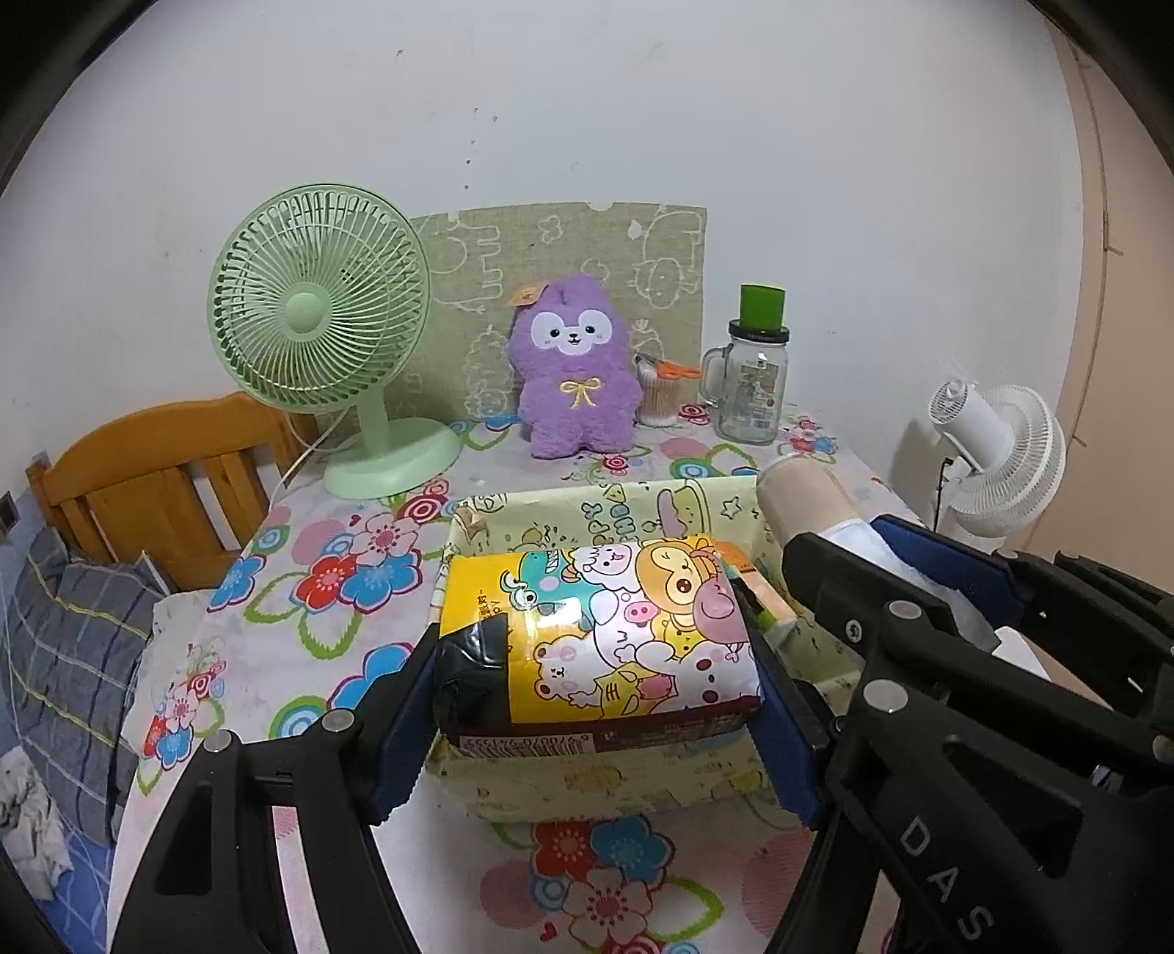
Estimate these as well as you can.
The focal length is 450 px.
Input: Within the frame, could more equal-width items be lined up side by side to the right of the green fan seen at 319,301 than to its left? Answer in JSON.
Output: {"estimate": "yes"}
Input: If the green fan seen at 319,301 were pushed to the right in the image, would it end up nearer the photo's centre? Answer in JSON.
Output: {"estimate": "yes"}
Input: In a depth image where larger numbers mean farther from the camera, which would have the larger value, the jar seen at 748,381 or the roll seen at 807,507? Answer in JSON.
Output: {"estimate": "the jar"}
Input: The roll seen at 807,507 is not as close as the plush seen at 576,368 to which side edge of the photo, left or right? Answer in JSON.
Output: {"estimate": "left"}
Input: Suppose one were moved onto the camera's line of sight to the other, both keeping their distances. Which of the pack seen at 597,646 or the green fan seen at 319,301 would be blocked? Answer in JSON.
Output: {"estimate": "the green fan"}
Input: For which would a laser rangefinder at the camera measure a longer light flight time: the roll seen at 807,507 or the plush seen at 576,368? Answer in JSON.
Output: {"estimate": "the plush"}
